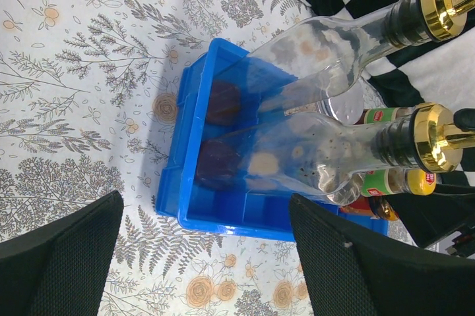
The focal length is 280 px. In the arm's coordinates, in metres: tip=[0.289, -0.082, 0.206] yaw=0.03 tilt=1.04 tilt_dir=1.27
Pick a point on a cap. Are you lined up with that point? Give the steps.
Cap: pixel (421, 180)
Spot straight below the gripper: (122, 189)
Offset right in the image: about 0.236 m
Offset up in the image: about 0.010 m
Image right, in the arm's axes = (cos(yaw), sin(yaw)) = (cos(0.03), sin(0.03)) = (1.000, 0.030)
Image up, in the arm's axes = (-sin(yaw), cos(yaw)) = (-0.030, 1.000)
Move = offset right * image right + offset up * image up = 0.236 * (1.000, 0.030) + 0.010 * (-0.030, 1.000) = (0.236, 0.017) m
New position = tip + move = (0.289, -0.082) + (0.236, 0.017) = (0.525, -0.065) m
Distance to move = sqrt(0.236^2 + 0.017^2) = 0.237 m
Lined up (within 0.02 m)? 0.237 >= 0.02, so no
